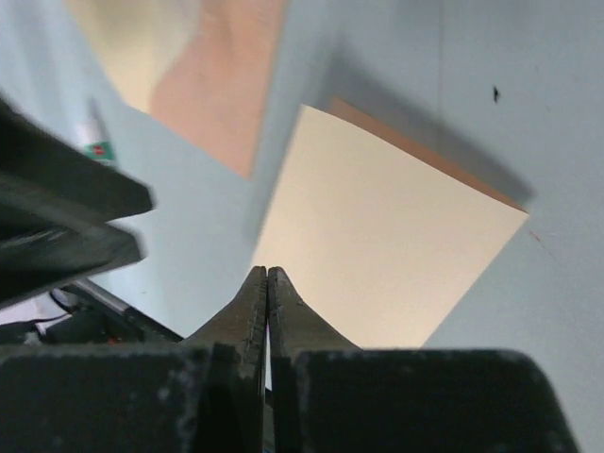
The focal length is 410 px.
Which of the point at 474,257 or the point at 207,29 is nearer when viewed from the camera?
the point at 474,257

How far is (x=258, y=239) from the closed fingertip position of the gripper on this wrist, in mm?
127

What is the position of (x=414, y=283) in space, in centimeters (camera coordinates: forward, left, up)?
(21.1, -5.7, -2.9)

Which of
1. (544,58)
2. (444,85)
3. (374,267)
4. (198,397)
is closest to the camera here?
(198,397)

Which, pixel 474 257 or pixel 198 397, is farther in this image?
pixel 474 257

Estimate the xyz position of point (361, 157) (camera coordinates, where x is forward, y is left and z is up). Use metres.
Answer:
(0.206, -0.029, 0.035)

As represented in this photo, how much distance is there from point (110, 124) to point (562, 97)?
0.330m

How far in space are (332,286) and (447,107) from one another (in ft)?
0.393

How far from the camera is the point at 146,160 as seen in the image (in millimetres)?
329

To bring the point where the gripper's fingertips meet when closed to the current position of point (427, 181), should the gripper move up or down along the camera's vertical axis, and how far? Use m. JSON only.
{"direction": "up", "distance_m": 0.038}

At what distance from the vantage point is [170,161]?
12.18 inches

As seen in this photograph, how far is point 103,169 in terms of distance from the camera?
0.198 metres

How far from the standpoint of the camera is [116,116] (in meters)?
0.336

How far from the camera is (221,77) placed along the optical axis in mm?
247

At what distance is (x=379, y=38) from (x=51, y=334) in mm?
477

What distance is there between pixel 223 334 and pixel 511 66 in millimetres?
144

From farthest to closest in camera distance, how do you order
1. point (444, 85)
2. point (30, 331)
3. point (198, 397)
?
point (30, 331) → point (444, 85) → point (198, 397)

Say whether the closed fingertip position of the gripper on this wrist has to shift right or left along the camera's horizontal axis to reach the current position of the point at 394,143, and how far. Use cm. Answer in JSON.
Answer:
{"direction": "right", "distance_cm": 5.6}

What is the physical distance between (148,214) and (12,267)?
0.217 m

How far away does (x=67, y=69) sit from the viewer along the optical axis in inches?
14.34

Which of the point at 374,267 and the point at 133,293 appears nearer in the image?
the point at 374,267

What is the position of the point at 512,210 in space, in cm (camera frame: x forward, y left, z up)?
(17.2, -8.5, 0.6)

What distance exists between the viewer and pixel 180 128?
0.287m

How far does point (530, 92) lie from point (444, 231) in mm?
67

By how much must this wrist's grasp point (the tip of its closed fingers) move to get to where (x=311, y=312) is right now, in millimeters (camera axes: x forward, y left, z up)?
(-49, -15, -3)

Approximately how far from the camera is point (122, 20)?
0.949ft

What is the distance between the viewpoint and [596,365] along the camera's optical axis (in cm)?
17.2
